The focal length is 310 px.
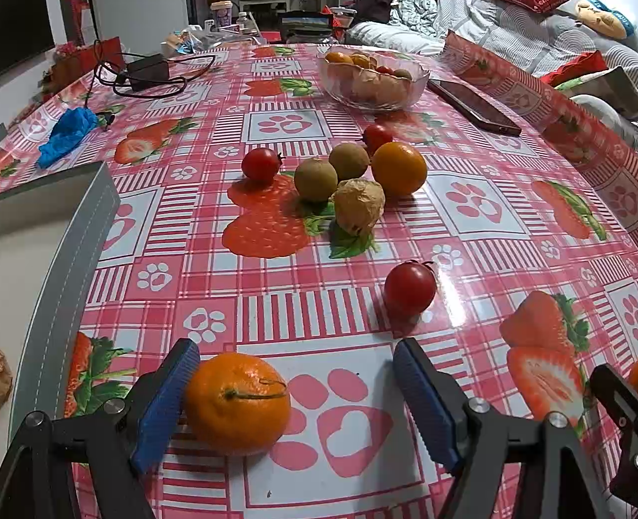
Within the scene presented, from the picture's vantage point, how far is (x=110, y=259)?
0.144 m

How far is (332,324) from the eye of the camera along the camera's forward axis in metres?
0.128

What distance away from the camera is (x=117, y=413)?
60mm

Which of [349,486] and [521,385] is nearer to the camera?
[349,486]

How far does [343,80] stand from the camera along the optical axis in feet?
0.853

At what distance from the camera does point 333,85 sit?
27.0cm

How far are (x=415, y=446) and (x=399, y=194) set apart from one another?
0.140 metres

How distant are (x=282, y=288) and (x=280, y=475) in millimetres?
81

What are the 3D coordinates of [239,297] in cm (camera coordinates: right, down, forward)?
(-3.6, 1.7, 13.4)

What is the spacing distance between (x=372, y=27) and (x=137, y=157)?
2387 millimetres

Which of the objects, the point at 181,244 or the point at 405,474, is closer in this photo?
the point at 405,474

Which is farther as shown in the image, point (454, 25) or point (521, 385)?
point (454, 25)

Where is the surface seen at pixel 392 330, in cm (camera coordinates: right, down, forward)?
(3.2, 3.1, 12.7)

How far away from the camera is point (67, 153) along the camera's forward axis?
23.4 centimetres

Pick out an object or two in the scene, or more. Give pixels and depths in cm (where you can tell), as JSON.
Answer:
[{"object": "grey tray", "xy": [70, 244], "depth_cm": 11.1}, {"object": "table", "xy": [353, 303], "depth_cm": 13.6}, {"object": "glass bowl", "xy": [373, 79]}]

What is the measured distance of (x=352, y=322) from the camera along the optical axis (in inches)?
5.10

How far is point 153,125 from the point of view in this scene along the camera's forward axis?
0.260m

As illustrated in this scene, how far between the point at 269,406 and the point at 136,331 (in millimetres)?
78
